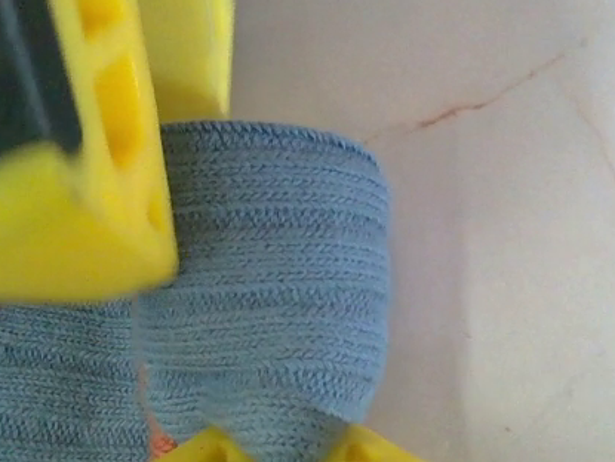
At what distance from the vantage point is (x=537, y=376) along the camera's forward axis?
103mm

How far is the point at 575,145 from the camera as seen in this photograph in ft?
0.371

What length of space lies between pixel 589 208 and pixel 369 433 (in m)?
0.060

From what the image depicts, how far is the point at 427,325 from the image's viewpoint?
0.357ft

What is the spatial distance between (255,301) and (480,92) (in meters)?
0.067

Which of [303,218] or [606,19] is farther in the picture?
[606,19]

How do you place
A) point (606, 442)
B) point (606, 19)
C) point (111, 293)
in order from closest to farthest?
point (111, 293), point (606, 442), point (606, 19)

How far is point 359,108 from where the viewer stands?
0.123 m

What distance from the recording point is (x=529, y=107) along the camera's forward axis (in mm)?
117

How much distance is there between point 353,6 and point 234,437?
9.5cm

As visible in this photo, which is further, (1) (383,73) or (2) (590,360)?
(1) (383,73)

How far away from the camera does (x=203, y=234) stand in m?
0.084

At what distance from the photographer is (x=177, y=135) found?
85 millimetres

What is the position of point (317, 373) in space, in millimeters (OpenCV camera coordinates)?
(1, 20, 82)

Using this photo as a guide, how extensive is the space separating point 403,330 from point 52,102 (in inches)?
3.26

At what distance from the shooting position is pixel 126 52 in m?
0.055

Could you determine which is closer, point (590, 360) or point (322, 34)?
point (590, 360)

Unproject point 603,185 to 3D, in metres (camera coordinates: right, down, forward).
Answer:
(0.055, -0.008, 0.110)

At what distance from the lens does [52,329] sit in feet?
0.355

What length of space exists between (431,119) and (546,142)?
0.022 metres

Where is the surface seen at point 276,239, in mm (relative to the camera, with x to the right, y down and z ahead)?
(-5, 1, 85)

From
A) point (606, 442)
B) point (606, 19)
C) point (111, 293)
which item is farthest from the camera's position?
point (606, 19)
